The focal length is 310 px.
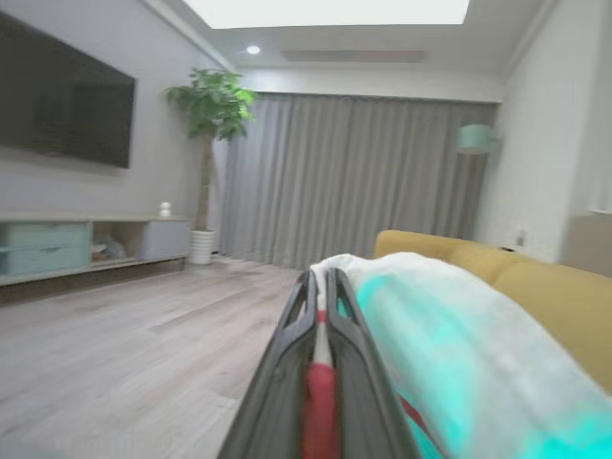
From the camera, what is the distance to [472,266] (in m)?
1.628

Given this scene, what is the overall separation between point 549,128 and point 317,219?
2.409m

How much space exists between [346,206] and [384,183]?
0.487 m

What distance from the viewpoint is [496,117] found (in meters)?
3.200

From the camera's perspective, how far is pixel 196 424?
1004mm

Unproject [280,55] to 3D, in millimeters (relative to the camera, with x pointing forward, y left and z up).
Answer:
(3566, 277, 1881)

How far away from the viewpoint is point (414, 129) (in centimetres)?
344.7

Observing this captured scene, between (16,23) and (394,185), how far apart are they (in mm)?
3173

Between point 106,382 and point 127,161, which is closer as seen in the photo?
point 106,382

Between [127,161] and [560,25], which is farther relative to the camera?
[127,161]

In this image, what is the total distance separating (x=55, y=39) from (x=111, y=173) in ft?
3.039

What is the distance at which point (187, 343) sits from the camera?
1571mm

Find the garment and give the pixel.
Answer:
(459, 357)

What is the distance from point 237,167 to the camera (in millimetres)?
4048

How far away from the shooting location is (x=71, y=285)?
224.0 cm

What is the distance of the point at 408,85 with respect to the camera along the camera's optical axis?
339.4cm

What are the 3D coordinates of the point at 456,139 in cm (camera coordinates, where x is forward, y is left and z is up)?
(332.3, -158.6, 94.0)

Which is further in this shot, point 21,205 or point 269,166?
point 269,166
